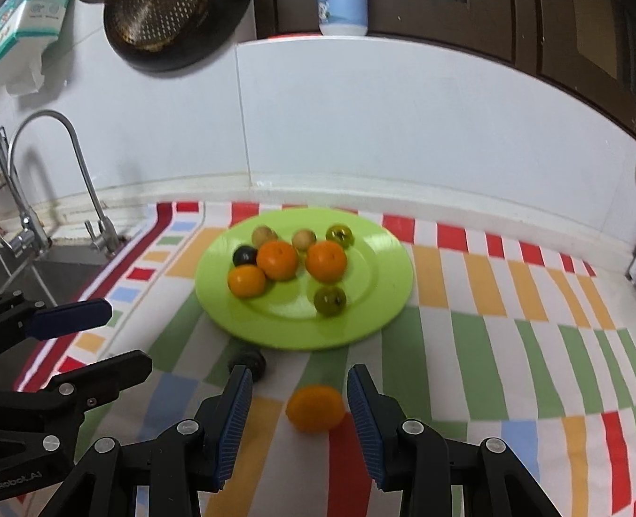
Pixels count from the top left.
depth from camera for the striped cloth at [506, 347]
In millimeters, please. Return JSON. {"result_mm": 221}
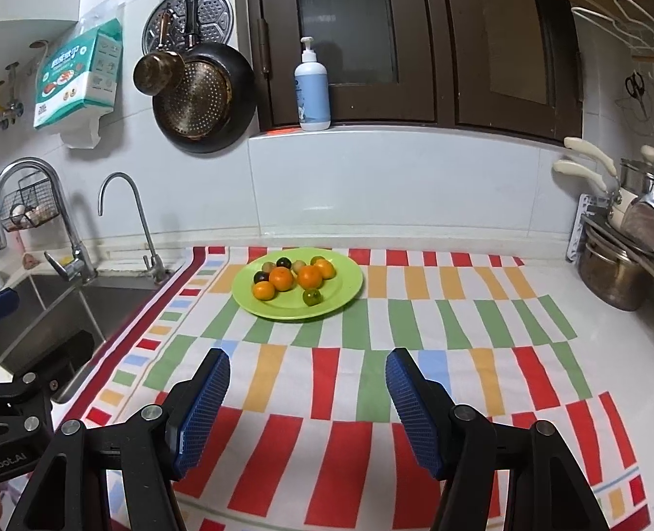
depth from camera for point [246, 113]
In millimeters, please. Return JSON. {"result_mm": 481}
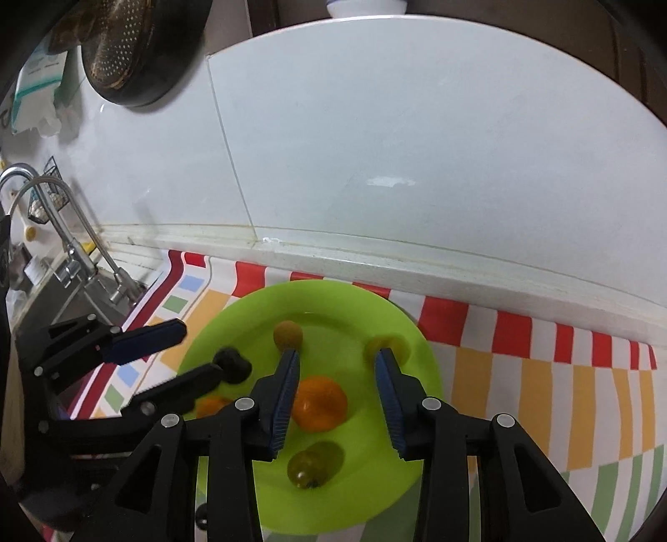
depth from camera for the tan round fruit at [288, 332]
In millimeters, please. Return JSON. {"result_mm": 206}
